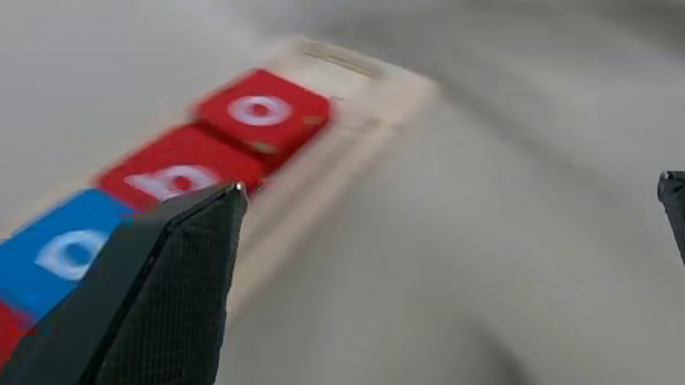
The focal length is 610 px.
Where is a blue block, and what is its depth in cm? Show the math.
Position in the image: (37, 265)
Opposite edges: (0, 298), (104, 194)
Apparent size = sqrt((104 - 0)**2 + (298 - 194)**2) = 147 px
True size ~ 3.5 cm
Depth = focal length * true size / apparent size = 610 * 3.5 / 147 = 14.5 cm
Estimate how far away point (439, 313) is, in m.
0.151
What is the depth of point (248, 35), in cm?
24.5
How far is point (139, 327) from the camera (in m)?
0.064
